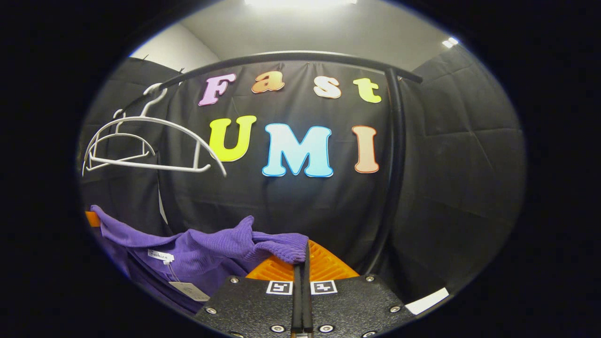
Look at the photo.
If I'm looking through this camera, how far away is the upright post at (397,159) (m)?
0.749 metres
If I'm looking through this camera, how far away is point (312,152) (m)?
0.763 metres
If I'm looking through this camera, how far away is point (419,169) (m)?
0.612 metres
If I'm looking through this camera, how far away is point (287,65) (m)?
0.855 metres
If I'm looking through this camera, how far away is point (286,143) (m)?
0.765 metres
